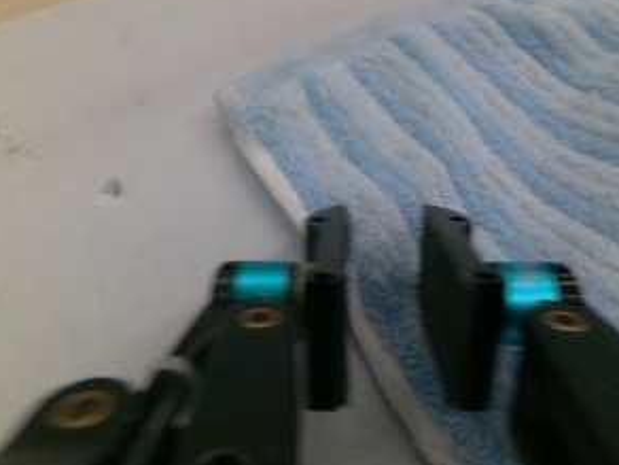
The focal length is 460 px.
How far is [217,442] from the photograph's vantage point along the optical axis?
0.170 feet

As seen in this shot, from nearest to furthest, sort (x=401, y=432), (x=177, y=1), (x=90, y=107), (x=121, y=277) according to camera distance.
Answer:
(x=401, y=432)
(x=121, y=277)
(x=90, y=107)
(x=177, y=1)

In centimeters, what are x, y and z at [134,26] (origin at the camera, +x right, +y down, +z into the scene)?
(-6.2, -7.4, 16.7)

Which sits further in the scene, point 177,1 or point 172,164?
point 177,1

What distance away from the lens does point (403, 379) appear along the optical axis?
85 mm

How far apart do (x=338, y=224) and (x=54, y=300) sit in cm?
7.4

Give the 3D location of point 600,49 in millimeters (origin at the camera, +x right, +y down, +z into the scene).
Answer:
(106, -67, 159)

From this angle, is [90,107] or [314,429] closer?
[314,429]

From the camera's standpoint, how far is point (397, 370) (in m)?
0.086

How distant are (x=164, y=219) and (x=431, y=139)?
7.7 cm

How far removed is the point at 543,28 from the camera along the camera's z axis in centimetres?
16.3

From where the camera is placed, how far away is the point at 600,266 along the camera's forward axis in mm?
102

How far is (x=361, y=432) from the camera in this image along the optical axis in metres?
0.097

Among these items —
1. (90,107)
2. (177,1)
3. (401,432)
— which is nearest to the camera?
(401,432)

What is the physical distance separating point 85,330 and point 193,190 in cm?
4.4

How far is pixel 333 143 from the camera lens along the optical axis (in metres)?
0.126

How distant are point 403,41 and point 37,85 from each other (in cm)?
12.3

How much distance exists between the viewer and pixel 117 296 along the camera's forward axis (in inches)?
4.54

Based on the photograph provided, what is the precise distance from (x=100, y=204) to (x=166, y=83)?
0.048 metres

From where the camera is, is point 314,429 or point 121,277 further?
point 121,277

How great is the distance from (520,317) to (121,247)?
9.7cm

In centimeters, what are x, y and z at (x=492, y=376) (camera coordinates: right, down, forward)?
(3.1, 2.4, 7.6)

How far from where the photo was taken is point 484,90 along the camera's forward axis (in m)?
0.147
